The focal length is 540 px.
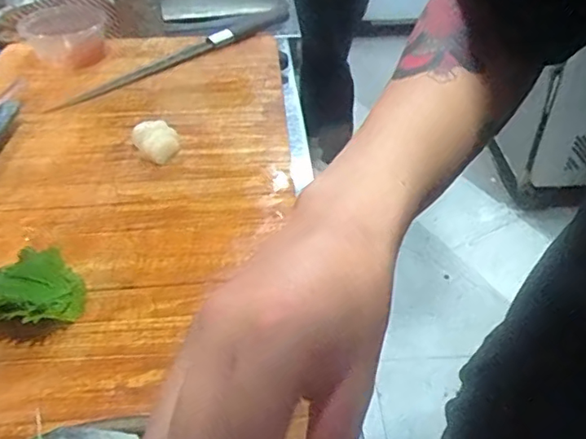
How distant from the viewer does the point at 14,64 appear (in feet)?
2.26

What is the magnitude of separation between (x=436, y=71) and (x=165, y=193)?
0.28m

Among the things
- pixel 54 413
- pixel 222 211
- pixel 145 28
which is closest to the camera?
pixel 54 413

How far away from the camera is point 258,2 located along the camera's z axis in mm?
935

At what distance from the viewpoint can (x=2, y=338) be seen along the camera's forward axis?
1.212 feet

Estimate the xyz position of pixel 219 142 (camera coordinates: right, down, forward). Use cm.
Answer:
(-7.7, -8.1, 56.1)

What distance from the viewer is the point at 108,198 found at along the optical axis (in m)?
0.49

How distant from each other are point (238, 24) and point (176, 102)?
0.39m

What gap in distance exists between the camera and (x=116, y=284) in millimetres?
406

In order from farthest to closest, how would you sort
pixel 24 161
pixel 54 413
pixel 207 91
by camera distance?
pixel 207 91
pixel 24 161
pixel 54 413

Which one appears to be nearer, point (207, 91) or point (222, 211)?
point (222, 211)

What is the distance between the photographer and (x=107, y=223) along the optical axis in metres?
0.46

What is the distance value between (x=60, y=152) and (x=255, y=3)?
51.7 centimetres

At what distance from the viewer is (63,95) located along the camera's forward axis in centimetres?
63.7

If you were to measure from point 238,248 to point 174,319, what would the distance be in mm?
81

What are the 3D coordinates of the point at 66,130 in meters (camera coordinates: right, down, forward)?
(-0.244, -0.096, 0.582)

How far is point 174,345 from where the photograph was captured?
0.36 meters

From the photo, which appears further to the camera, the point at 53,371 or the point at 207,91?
the point at 207,91

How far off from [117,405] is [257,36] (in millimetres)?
588

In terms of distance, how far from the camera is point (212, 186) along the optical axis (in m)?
0.50

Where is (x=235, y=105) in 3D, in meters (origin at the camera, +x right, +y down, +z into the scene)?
(-0.067, -0.131, 0.620)

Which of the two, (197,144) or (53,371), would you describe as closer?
(53,371)

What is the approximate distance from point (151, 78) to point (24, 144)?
179 millimetres
